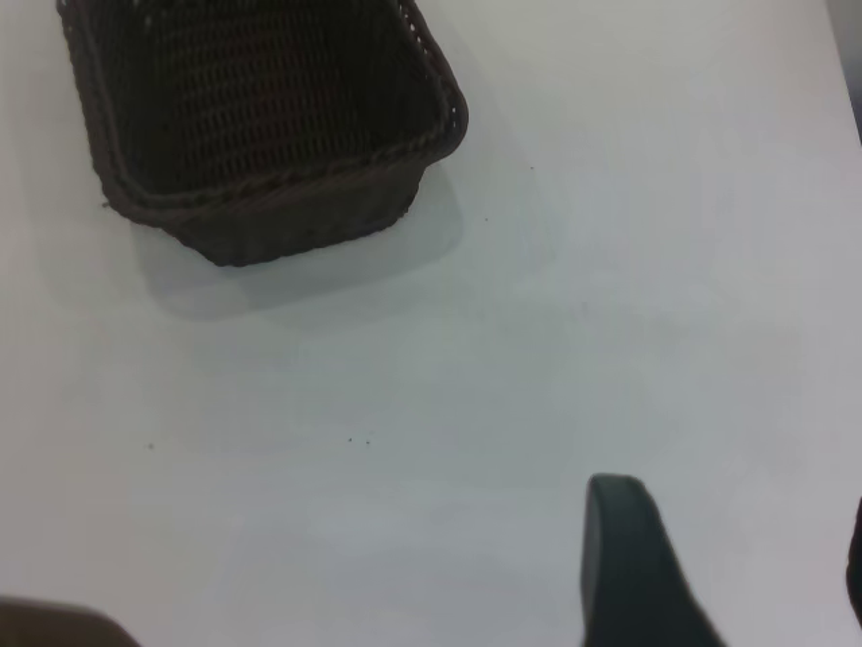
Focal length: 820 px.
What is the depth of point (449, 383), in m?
0.484
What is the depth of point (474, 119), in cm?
59.2
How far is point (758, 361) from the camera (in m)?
0.507
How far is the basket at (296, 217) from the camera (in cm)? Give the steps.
Real size ≈ 19.6 cm
Edges: (86, 133), (465, 133)
Size in pixels = 465 − 86 = 379 px
Depth = focal length × real size / size in pixels = 820 × 19.6 / 379 = 42.4 cm
